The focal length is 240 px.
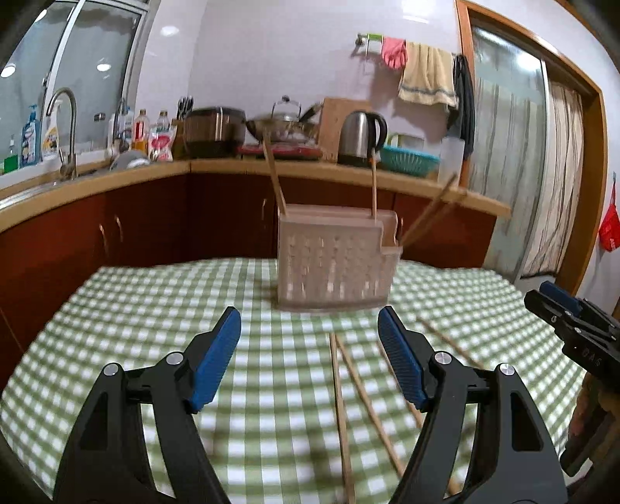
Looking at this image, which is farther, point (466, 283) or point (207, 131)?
point (207, 131)

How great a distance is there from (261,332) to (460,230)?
66.1 cm

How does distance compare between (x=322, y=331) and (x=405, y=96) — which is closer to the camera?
(x=322, y=331)

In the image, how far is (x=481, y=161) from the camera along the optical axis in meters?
1.20

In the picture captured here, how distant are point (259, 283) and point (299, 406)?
0.811 feet

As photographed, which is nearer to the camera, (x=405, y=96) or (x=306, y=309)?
(x=306, y=309)

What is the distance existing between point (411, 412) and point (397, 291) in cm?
25.8

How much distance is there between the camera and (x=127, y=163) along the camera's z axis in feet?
2.12

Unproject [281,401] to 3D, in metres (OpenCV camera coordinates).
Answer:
(-0.030, 0.155, 0.208)

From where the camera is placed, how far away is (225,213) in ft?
2.67

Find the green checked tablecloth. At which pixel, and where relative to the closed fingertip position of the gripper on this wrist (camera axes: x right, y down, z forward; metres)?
(155, 310), offset (-0.239, 0.058, 0.173)

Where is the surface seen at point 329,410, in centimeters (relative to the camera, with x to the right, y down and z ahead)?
(1.9, 16.2, 20.2)

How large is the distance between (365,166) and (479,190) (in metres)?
1.02

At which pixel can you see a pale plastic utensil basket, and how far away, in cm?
(333, 264), 32.4 cm

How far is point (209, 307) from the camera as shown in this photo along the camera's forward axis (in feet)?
1.10

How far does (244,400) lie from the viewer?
202 millimetres

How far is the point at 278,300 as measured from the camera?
0.35 meters

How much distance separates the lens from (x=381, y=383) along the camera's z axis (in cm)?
23.6

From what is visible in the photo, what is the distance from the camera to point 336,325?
1.090 feet
